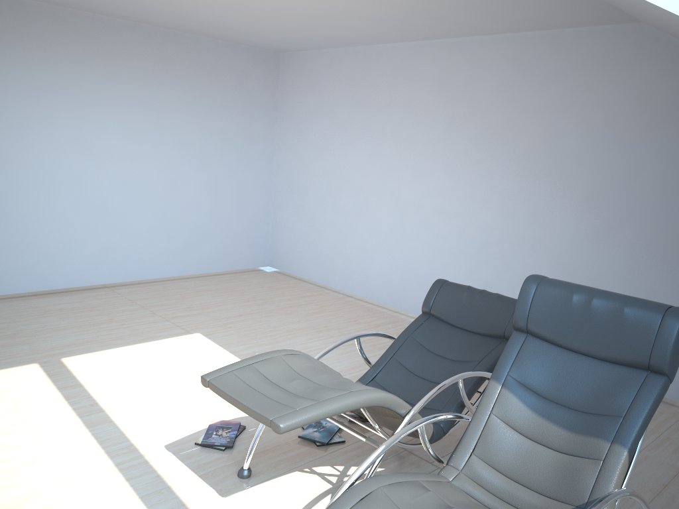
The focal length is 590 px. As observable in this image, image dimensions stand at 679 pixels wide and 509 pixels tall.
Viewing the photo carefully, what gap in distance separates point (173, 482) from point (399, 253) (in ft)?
13.1

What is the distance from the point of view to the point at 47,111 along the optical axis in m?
5.94

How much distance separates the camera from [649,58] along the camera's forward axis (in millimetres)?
4587

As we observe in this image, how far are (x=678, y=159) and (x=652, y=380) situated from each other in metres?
2.73

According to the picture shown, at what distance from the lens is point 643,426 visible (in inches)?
92.8

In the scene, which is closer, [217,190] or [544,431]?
[544,431]

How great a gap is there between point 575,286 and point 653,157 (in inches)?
97.6

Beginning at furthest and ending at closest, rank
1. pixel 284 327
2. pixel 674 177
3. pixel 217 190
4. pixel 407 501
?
pixel 217 190, pixel 284 327, pixel 674 177, pixel 407 501

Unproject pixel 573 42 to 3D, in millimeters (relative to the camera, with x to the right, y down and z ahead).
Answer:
(1993, -1801, 5000)

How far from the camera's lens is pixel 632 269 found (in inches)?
189

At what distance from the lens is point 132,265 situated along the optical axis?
689cm

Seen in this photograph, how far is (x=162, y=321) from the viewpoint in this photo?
567 centimetres

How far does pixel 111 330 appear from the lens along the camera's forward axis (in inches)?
209

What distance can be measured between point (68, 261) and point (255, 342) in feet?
8.31

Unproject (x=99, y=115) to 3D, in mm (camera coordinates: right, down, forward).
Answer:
(-2573, -1491, 6312)

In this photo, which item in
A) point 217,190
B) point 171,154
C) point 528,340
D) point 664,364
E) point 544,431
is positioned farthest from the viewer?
point 217,190

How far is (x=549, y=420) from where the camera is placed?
2.59 metres

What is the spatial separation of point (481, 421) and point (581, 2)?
3134mm

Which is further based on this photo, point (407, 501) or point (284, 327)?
point (284, 327)

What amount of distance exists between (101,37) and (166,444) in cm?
459

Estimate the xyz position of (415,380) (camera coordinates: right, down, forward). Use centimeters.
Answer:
(46, 76, 356)

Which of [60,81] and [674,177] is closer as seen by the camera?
[674,177]

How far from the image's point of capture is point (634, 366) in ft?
8.27
